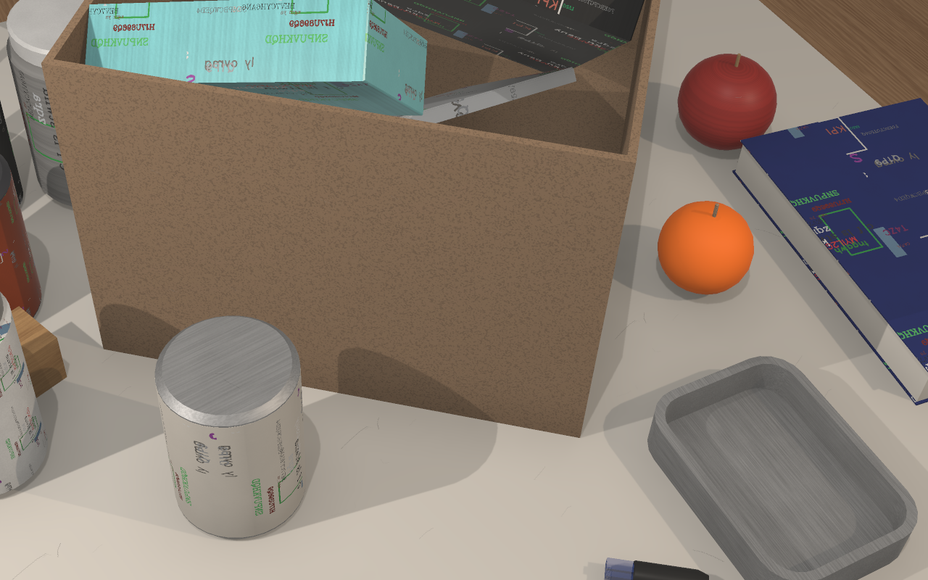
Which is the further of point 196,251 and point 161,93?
point 196,251

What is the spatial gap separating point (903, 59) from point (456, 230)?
2.181 m

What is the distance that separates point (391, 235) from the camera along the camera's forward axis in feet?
2.293

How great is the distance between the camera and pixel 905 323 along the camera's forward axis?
83.1 centimetres

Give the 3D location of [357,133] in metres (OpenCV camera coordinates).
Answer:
(-0.053, -0.078, 0.652)

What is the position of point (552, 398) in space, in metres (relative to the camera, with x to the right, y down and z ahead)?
(0.052, 0.064, 0.770)

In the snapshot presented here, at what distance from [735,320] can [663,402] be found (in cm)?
11.5

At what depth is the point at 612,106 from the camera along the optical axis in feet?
3.305

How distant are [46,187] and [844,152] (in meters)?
0.561

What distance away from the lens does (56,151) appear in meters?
0.860

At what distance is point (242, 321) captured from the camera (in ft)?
2.278

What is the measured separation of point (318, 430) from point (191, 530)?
0.098m

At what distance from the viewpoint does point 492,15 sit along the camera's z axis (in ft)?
2.644

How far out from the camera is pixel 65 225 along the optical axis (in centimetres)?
89.0

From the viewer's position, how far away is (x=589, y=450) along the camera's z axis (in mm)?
786

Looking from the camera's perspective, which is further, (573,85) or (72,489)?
(573,85)

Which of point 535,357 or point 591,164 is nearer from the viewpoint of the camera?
point 591,164
